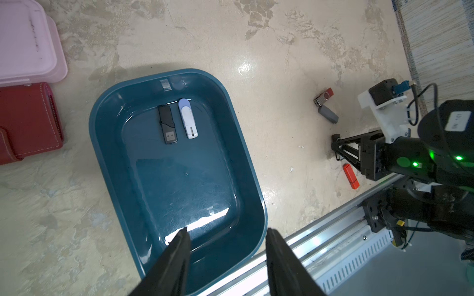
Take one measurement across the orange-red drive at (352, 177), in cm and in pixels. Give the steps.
Real span: about 6.2 cm
Edges: (345, 163), (357, 188)
Span in pixels = sqrt((357 - 345)^2 + (188 - 163)^2) = 28 px
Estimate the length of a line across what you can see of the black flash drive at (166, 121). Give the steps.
Real span: about 5.5 cm
Edges: (162, 105), (172, 143)
Span in pixels = sqrt((172 - 162)^2 + (143 - 105)^2) = 39 px
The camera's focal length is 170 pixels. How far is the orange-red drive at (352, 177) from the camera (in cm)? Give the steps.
Distance = focal length * real span / span in pixels = 170 * 6.2 / 28 = 37.6 cm
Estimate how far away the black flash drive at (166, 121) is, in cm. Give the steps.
Distance = focal length * real span / span in pixels = 170 * 5.5 / 39 = 24.0 cm
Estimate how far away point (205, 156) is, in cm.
27.0
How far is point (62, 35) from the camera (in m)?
0.22
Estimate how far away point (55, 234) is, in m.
0.20
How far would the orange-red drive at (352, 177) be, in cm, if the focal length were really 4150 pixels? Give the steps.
Distance = focal length * real span / span in pixels = 4150 * 6.2 / 28 = 918.9 cm
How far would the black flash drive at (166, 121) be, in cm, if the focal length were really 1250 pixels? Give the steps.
Distance = focal length * real span / span in pixels = 1250 * 5.5 / 39 = 176.3 cm
